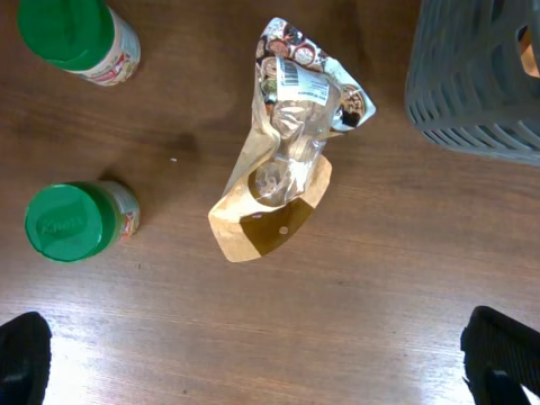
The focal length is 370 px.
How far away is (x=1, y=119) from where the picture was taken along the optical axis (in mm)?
377

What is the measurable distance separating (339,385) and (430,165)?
0.812 ft

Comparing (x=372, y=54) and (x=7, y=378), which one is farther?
(x=372, y=54)

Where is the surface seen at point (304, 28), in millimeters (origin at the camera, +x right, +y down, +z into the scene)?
(34, -169, 354)

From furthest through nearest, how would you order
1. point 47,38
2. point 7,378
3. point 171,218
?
point 171,218 → point 47,38 → point 7,378

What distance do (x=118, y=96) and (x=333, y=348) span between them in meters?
0.340

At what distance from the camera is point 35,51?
283mm

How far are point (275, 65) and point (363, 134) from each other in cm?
12.3

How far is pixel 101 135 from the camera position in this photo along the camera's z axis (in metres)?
0.373

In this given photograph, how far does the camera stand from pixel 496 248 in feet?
1.193

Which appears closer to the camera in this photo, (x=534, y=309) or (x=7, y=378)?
(x=7, y=378)

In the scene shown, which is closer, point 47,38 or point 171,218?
point 47,38

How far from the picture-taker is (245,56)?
360mm

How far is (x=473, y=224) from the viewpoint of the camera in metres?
0.363

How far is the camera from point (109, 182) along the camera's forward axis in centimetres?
35.2

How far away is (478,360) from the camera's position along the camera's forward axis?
0.087 m

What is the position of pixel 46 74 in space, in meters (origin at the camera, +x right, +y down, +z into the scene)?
(-0.226, -0.129, 0.371)

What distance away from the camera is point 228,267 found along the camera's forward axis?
37.9 cm

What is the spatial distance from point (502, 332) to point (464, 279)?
0.331 m

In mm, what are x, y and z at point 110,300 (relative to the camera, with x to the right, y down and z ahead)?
(-168, 104, 388)

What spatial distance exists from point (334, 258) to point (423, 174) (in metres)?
0.122

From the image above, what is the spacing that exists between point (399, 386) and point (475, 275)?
141mm

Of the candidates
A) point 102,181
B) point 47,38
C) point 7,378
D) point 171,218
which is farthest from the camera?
point 171,218
